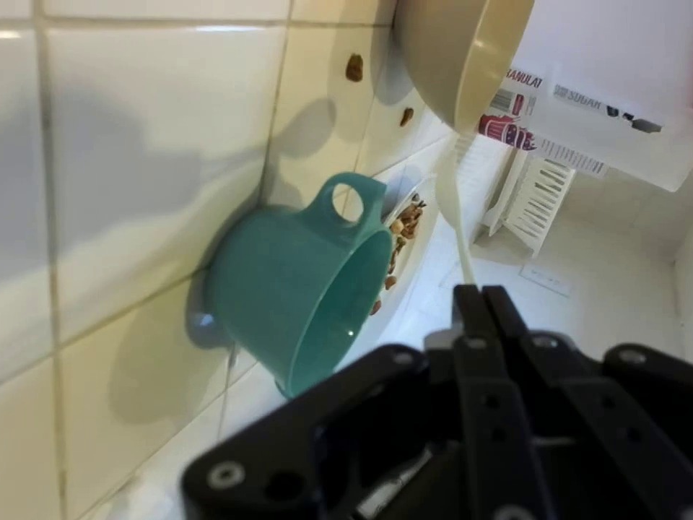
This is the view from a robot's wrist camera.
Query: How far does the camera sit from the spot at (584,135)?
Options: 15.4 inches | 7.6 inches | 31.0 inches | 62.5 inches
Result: 15.4 inches
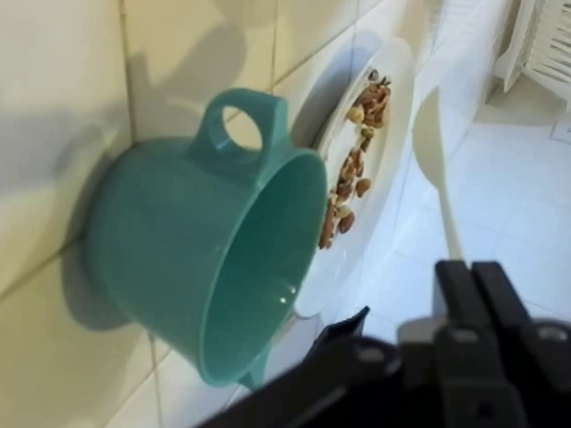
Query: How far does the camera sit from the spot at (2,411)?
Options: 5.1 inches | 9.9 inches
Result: 9.9 inches
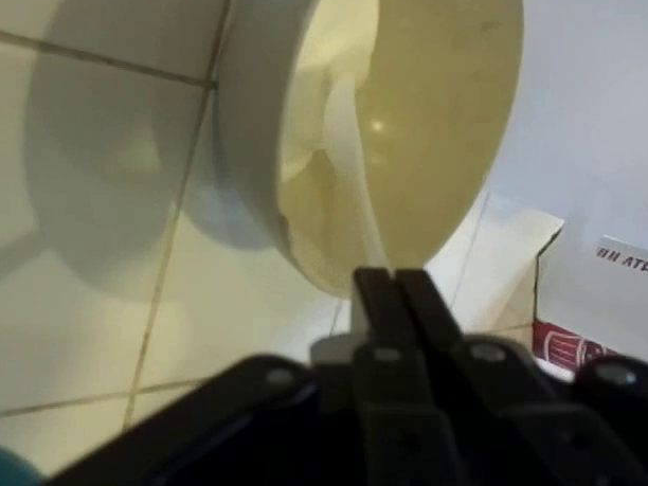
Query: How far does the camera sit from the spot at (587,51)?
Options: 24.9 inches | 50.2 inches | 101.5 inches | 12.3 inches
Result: 12.3 inches
